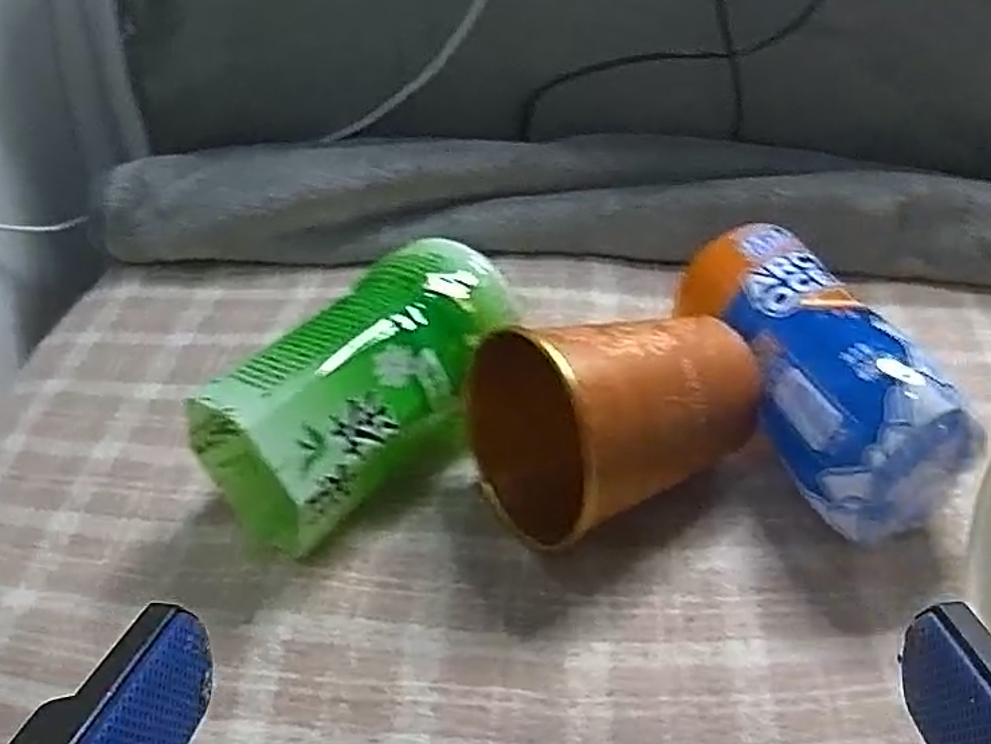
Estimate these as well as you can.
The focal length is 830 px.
Operator: If the wrist camera were rolled a full turn about its viewing axis before the shot, which side of the orange cup at x=586, y=419 would the green bottle at x=355, y=395 appear on, right or left?
Robot: left
Operator: Imagine a barrier running down the right edge of the frame. Which would be nearer to it sideways, the orange cup at x=586, y=419 or the green bottle at x=355, y=395?
Robot: the orange cup
